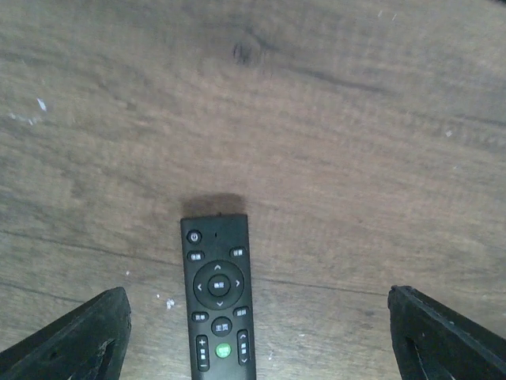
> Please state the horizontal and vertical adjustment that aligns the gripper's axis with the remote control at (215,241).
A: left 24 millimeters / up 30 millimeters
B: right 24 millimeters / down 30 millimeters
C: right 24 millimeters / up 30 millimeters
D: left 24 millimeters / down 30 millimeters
D: left 24 millimeters / down 30 millimeters
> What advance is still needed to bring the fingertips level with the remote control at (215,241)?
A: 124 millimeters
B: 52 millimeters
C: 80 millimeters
C: 80 millimeters
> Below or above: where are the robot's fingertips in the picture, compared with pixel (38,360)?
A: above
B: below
A: above
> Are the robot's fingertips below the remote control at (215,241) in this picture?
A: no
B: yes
B: yes
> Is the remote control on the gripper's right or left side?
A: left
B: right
A: left
